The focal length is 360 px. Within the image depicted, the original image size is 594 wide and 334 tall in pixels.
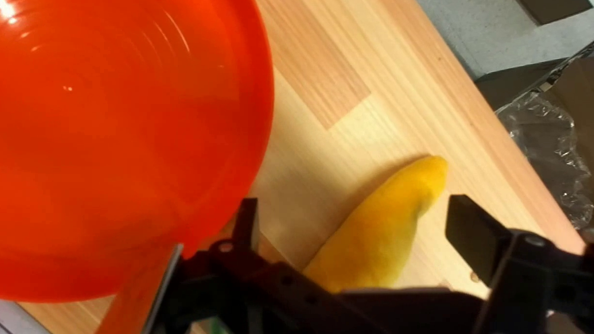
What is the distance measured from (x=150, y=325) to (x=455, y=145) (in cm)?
17.8

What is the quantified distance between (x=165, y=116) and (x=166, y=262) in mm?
90

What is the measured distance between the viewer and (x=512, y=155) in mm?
209

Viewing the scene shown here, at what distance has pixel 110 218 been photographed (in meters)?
0.171

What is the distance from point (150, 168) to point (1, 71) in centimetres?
7.7

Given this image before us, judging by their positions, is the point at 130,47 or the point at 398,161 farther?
the point at 398,161

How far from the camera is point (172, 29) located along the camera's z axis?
0.555ft

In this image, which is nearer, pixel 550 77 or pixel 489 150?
pixel 489 150

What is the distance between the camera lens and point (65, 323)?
0.185 m

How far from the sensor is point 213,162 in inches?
6.96

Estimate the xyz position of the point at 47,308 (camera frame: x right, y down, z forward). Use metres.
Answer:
(-0.128, 0.073, 0.183)

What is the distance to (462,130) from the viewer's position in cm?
20.1

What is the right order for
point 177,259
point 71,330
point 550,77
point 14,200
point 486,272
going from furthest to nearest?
1. point 550,77
2. point 71,330
3. point 14,200
4. point 486,272
5. point 177,259

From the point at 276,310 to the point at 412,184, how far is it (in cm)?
12.4

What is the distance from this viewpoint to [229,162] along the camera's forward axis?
0.177 metres

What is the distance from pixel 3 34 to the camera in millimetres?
159

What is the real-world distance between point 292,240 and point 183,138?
0.078 meters

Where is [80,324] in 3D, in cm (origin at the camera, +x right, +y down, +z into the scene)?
(-11.4, 8.2, 18.6)

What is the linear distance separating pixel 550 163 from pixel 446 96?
0.713 m

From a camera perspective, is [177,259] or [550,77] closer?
[177,259]

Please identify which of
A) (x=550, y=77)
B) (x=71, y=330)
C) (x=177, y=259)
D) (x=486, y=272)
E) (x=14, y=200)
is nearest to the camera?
(x=177, y=259)

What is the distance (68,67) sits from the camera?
16.4 centimetres

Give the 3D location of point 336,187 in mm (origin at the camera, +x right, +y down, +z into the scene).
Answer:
(21, 11, 194)
